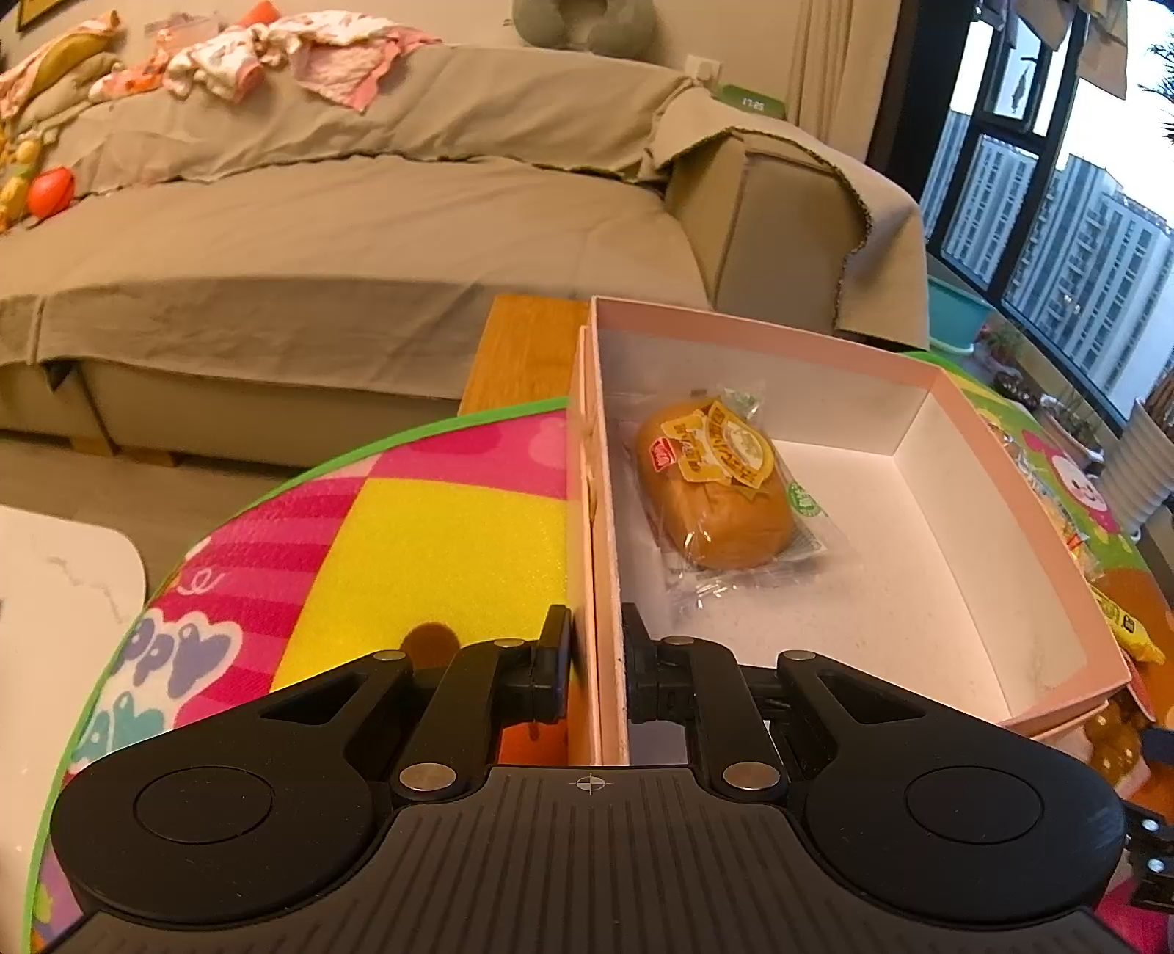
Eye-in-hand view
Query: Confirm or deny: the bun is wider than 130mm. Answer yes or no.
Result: no
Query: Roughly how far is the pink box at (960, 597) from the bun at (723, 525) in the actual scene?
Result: 128mm
